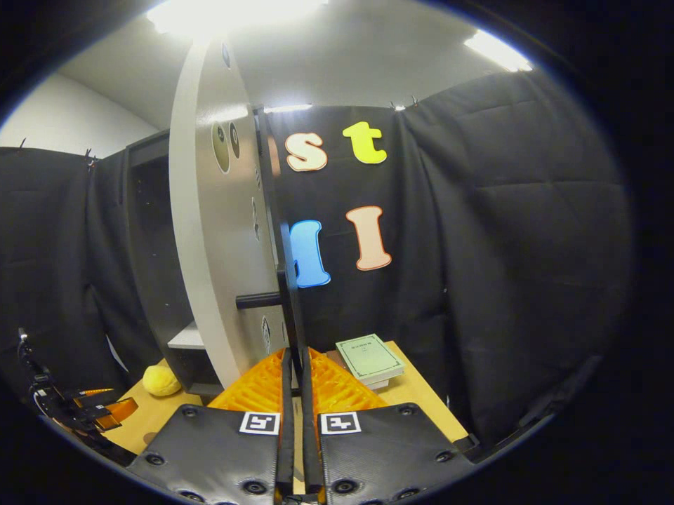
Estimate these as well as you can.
Prompt: What's the straight distance from pixel (409, 290) over to pixel (349, 184)?
A. 127.1 centimetres
B. 268.8 centimetres
C. 568.1 centimetres
D. 60.1 centimetres
Response: D

Prompt: What's the distance to pixel (428, 293) from the camera position?
A. 157.1 centimetres
B. 94.1 centimetres
Response: B

Prompt: depth from camera for pixel (331, 296)
A. 52.6 centimetres
B. 16.4 centimetres
C. 29.4 centimetres
D. 94.3 centimetres
Response: D

Prompt: What's the straight distance from pixel (365, 400) over to pixel (428, 293)?
A. 96.5 centimetres
B. 195.6 centimetres
Response: A

Prompt: Depth-wise, pixel (452, 237) or pixel (409, 290): which comes first?
A. pixel (409, 290)
B. pixel (452, 237)
Response: B

Prompt: Estimate the camera's range to pixel (365, 400).
A. 7.5 centimetres
B. 4.7 centimetres
Response: A

